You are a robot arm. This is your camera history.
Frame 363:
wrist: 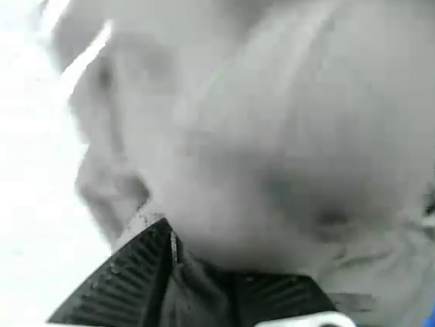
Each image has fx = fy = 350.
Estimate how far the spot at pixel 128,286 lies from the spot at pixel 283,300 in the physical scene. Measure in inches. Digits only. 1.5
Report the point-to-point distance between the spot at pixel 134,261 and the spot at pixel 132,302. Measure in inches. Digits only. 0.6
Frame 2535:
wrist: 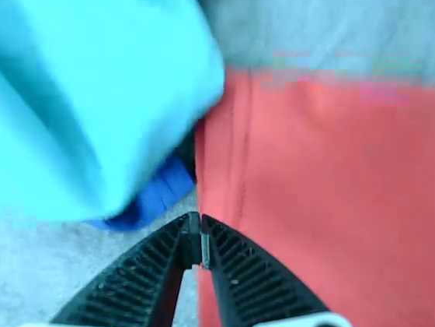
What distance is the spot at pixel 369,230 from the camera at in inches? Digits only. 6.8
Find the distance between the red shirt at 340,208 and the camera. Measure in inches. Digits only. 6.8
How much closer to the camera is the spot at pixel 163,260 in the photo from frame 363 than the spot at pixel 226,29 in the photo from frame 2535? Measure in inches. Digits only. 2.6
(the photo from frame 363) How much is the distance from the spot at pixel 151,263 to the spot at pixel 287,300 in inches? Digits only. 1.5
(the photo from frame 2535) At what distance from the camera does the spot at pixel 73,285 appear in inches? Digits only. 6.9
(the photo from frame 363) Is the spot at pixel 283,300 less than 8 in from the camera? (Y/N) Y
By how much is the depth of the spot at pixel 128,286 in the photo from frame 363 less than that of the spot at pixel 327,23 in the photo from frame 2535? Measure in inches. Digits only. 3.1
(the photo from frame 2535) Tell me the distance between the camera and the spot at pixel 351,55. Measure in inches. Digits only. 6.6
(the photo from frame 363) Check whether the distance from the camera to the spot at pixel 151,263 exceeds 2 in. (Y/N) Y
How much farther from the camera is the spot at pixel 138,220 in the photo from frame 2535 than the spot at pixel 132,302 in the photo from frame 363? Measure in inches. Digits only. 3.1
